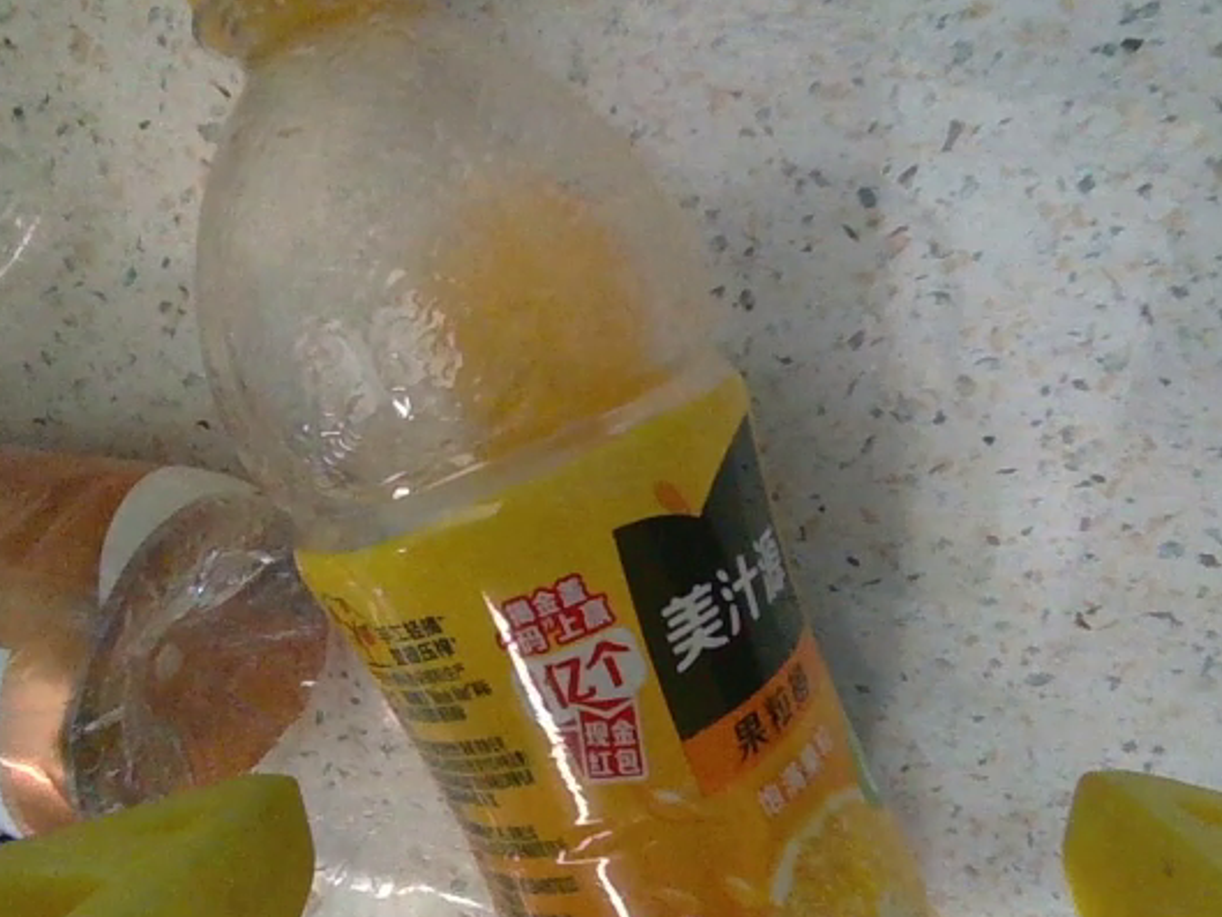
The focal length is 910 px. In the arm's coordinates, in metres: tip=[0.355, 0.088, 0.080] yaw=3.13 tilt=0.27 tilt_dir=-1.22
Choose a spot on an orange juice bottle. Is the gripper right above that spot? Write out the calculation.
Orange juice bottle: at (601, 613)
Where the gripper would land: (694, 753)
Error right in the picture ≈ -0.010 m
Error up in the picture ≈ 0.018 m
Picture right, in the arm's axes = (cos(yaw), sin(yaw)) = (cos(3.13), sin(3.13)) = (-1.000, 0.012)
Picture up, in the arm's axes = (-sin(yaw), cos(yaw)) = (-0.012, -1.000)
Move = error right · picture right + error up · picture up = -0.010 · (-1.000, 0.012) + 0.018 · (-0.012, -1.000) = (0.010, -0.018) m
New position = tip + move = (0.355, 0.088) + (0.010, -0.018) = (0.365, 0.070) m
Length of the move = √(0.010² + (-0.018)²) = 0.021 m
Lined up (within 0.02 m)? 0.021 ≥ 0.02, so no
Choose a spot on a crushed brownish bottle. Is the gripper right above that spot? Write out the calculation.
Crushed brownish bottle: at (139, 636)
Where the gripper would land: (694, 753)
Error right in the picture ≈ -0.073 m
Error up in the picture ≈ 0.010 m
Picture right, in the arm's axes = (cos(yaw), sin(yaw)) = (cos(3.13), sin(3.13)) = (-1.000, 0.012)
Picture up, in the arm's axes = (-sin(yaw), cos(yaw)) = (-0.012, -1.000)
Move = error right · picture right + error up · picture up = -0.073 · (-1.000, 0.012) + 0.010 · (-0.012, -1.000) = (0.073, -0.011) m
New position = tip + move = (0.355, 0.088) + (0.073, -0.011) = (0.428, 0.077) m
Length of the move = √(0.073² + (-0.011)²) = 0.074 m
Lined up (within 0.02 m)? 0.074 ≥ 0.02, so no
